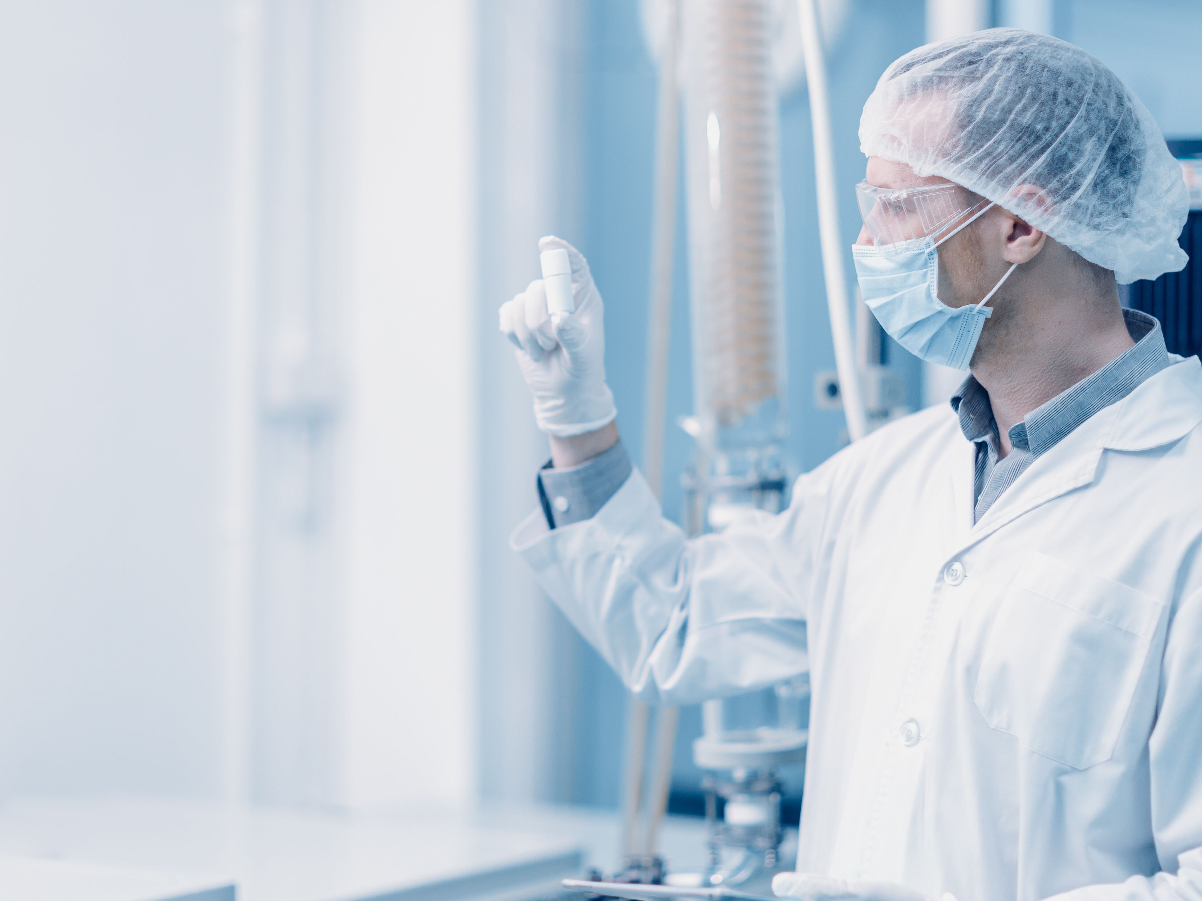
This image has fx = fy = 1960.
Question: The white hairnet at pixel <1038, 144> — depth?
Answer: About 151 cm.

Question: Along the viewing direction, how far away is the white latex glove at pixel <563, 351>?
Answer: About 169 cm.

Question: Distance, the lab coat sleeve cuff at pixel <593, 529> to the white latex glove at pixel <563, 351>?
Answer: About 16 cm.

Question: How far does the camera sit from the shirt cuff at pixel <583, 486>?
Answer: About 173 cm.

